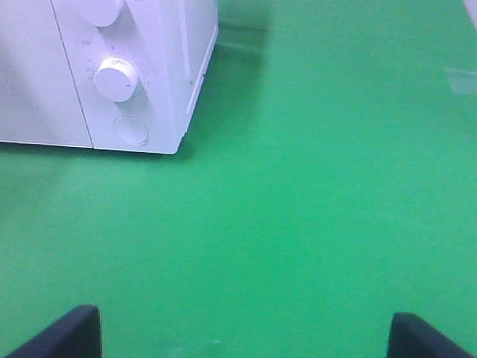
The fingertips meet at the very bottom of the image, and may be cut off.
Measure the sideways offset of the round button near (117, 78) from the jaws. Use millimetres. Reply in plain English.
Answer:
The TCP must translate sideways to align with the round button near (117, 78), by 111 millimetres left.
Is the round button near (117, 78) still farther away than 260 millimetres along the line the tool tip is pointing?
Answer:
Yes
